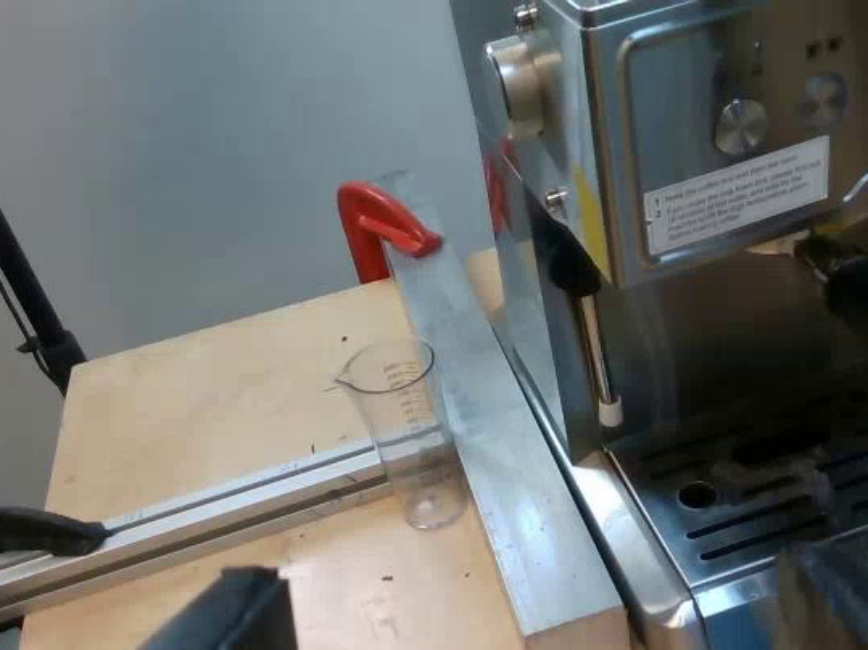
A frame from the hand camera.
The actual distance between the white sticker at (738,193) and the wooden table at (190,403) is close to 527 millimeters.
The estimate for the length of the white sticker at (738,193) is 69 millimeters.
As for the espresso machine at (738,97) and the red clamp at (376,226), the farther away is the red clamp.
